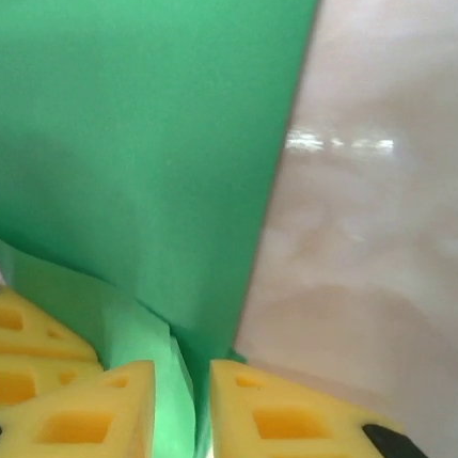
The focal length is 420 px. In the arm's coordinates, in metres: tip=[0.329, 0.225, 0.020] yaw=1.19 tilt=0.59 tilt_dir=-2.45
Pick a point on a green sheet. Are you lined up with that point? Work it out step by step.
Green sheet: at (133, 80)
Going straight down, the gripper lands at: (204, 360)
Offset right in the image ≈ -0.017 m
Offset up in the image ≈ 0.066 m
Image right, in the arm's axes = (cos(yaw), sin(yaw)) = (cos(1.19), sin(1.19)) = (0.372, 0.928)
Image up, in the arm's axes = (-sin(yaw), cos(yaw)) = (-0.928, 0.372)
Move = offset right · image right + offset up · image up = -0.017 · (0.372, 0.928) + 0.066 · (-0.928, 0.372) = (-0.068, 0.009) m
Target = tip + move = (0.329, 0.225) + (-0.068, 0.009) = (0.261, 0.234) m
Length of the move = √((-0.068)² + 0.009²) = 0.069 m
Lined up (within 0.02 m)? 0.069 ≥ 0.02, so no
